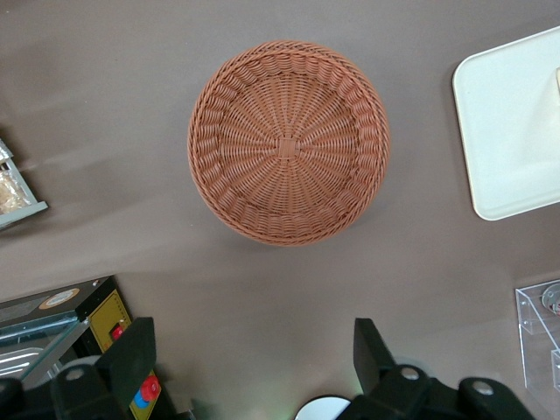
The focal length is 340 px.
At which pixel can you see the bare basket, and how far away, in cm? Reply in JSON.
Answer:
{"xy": [289, 142], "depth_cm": 53.1}

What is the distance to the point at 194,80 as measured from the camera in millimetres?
520

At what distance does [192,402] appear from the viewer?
0.69 meters

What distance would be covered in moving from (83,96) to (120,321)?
382 mm

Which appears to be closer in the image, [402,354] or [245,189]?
[245,189]

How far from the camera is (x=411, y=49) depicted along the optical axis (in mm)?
503

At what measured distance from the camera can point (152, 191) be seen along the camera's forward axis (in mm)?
570

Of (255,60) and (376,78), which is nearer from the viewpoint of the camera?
(255,60)

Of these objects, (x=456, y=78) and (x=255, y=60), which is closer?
(x=255, y=60)

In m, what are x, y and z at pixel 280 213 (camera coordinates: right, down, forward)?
(-0.003, -0.003, 0.562)

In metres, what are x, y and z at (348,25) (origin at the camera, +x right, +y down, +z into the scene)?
(0.097, -0.277, 0.496)

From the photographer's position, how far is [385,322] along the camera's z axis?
2.079ft

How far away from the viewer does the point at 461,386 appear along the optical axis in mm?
98

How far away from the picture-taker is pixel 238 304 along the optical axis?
628 millimetres

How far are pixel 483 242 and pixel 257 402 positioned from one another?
534mm

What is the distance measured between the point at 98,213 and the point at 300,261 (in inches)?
14.18

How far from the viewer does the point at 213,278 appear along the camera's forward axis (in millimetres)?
614

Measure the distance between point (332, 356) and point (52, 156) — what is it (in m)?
0.61
